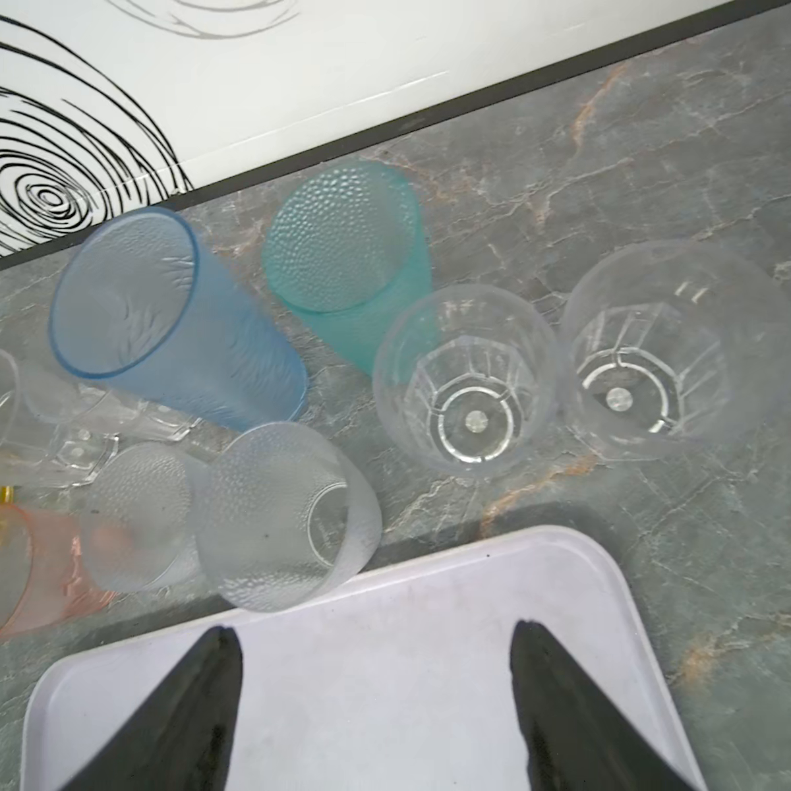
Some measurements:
In a selfie-style mirrored version of this photo, is the tall blue ribbed tumbler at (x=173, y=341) on the left side?
A. no
B. yes
Answer:
A
When the gripper slides sideways to push the tall blue ribbed tumbler, which side of the gripper trails, left or right, from the camera's view?
A. right
B. left
Answer:
A
